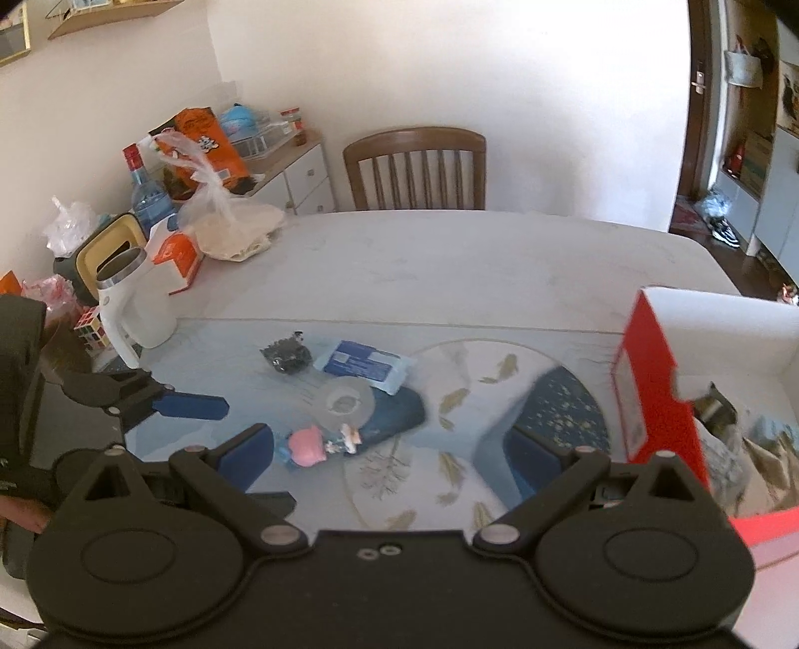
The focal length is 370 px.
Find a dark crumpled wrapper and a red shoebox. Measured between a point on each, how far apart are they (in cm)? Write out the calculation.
Dark crumpled wrapper: at (287, 354), depth ≈ 37.9 cm
Red shoebox: at (654, 394), depth ≈ 22.5 cm
Difference across the image ≈ 30.6 cm
Depth difference = 37.9 - 22.5 = 15.4 cm
Straight-line distance = sqrt(difference across the image^2 + depth difference^2) = sqrt(30.6^2 + 15.4^2) = 34.3 cm
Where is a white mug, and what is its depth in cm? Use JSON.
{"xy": [135, 304], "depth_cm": 40.8}
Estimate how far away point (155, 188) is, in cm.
57.9
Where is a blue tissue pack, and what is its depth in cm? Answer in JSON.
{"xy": [367, 364], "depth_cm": 36.9}
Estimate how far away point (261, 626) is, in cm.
3.6
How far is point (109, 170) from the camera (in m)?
0.668
